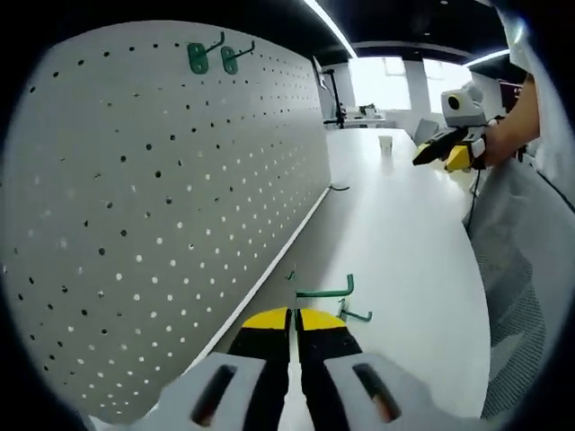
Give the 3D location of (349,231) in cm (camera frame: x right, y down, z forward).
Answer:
(11.4, 2.3, 35.1)

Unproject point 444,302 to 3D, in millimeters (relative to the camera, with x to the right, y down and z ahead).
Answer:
(205, 110, 172)

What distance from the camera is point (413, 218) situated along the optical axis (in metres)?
0.338

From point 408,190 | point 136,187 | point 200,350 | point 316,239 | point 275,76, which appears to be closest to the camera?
point 136,187

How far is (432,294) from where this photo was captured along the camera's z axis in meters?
0.190

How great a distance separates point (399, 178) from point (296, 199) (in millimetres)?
379

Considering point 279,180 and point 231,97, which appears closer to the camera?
point 231,97

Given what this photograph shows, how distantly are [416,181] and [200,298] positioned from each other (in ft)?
1.969

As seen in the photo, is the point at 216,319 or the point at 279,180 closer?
the point at 216,319

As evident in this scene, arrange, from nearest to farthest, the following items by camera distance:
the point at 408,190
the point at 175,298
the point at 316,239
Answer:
the point at 175,298, the point at 316,239, the point at 408,190

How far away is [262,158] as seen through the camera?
257 mm

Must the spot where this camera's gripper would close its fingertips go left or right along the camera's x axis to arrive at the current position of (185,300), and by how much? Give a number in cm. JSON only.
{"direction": "left", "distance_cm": 10.6}

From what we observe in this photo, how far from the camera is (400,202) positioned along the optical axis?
0.401m

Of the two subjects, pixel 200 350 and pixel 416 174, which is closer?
pixel 200 350

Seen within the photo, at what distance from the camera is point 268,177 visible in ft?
0.901

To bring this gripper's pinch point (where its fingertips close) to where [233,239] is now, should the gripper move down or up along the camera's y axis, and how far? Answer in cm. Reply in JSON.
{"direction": "up", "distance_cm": 2.6}

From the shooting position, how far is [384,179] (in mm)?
533

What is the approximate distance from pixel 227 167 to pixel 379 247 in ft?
0.868

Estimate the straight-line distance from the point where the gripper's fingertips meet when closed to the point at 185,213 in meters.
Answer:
0.118

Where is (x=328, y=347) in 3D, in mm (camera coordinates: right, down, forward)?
(15, 51, 62)

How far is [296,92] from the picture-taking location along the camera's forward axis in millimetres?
321

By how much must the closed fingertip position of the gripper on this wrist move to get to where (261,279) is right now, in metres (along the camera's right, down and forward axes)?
(-0.042, 0.043, 0.159)

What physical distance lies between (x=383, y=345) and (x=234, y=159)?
0.276 m

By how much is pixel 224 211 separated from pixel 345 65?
19.622 feet

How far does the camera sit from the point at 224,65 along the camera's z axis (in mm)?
162

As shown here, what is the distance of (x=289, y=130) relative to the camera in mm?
314

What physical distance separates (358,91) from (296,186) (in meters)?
5.548
